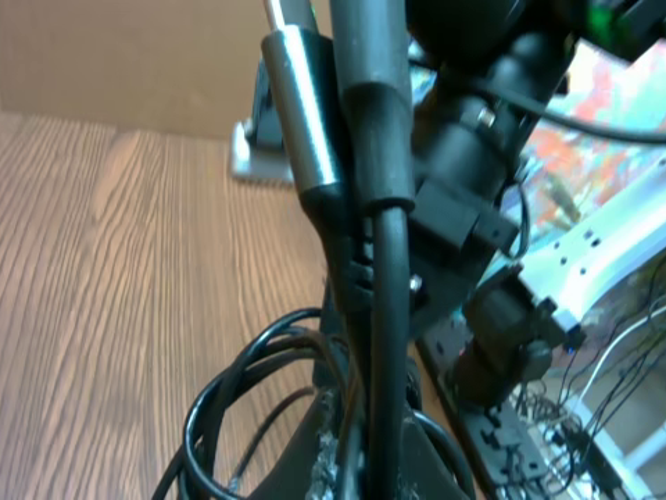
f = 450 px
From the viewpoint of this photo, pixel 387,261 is 6.9 cm away.
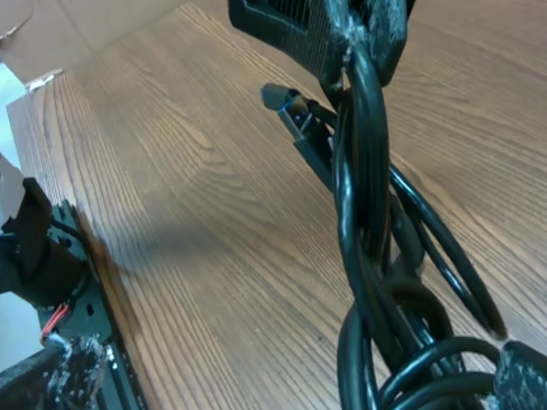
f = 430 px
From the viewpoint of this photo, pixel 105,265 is 52.5 cm away.
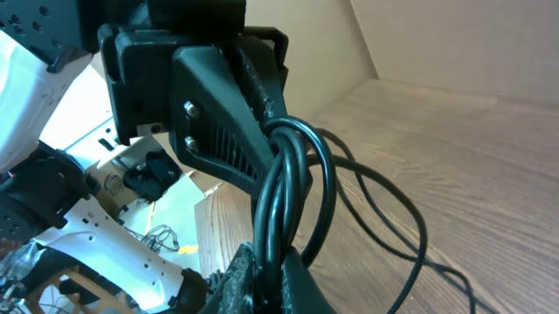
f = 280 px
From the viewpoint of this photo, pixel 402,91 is 88.2 cm away.
